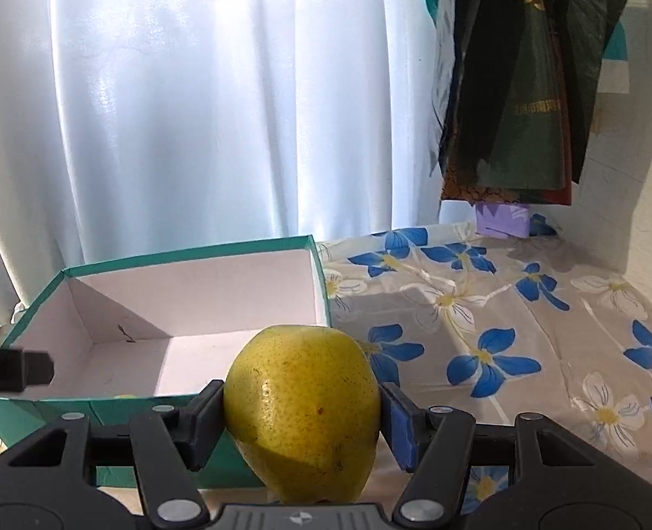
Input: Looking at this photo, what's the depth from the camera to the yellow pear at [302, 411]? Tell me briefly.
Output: Close to 0.105 m.
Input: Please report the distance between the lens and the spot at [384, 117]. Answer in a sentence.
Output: That's 0.583 m.
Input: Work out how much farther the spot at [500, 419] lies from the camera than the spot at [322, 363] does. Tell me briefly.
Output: 0.201 m more distance.
